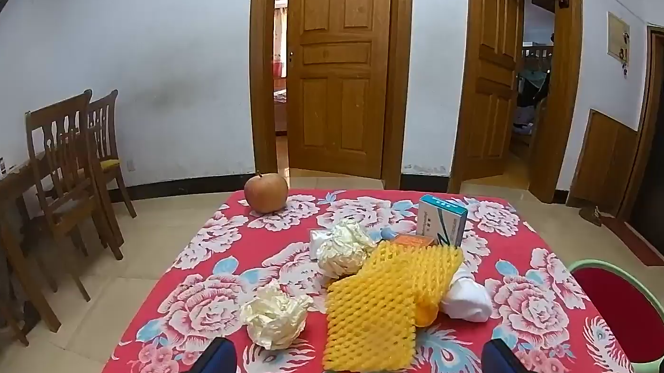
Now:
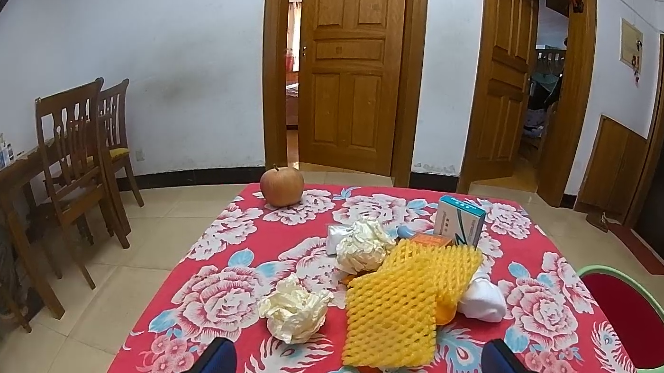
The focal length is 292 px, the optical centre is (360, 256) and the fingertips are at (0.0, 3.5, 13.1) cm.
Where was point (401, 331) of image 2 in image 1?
[380, 334]
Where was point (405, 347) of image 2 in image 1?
[384, 350]
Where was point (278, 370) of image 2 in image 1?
out of view
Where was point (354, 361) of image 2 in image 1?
[334, 366]
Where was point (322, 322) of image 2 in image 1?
[302, 327]
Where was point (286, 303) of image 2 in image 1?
[266, 309]
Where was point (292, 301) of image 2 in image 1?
[271, 307]
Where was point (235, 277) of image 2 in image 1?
[220, 284]
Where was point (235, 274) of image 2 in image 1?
[219, 282]
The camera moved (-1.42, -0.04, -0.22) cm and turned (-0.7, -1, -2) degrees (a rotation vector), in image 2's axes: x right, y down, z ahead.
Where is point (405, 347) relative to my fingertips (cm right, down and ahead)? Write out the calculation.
Match in image 1: (384, 350)
Lens distortion: too large to triangulate
Depth ≈ 19.4 cm
Right of the camera ≈ 3.1 cm
Down from the camera ≈ 6.3 cm
Offset = (right, down, depth) - fingertips = (3.1, 6.3, 19.4) - (0.0, 3.5, 13.1) = (3.1, 2.8, 6.3) cm
Between the fingers? no
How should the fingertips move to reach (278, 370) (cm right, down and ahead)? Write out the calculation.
Match in image 1: out of view, so can't triangulate
Depth ≈ 21.6 cm
Right of the camera ≈ -6.7 cm
Down from the camera ≈ 9.2 cm
Offset = (right, down, depth) - fingertips = (-6.7, 9.2, 21.6) - (0.0, 3.5, 13.1) = (-6.7, 5.7, 8.5) cm
Between the fingers? no
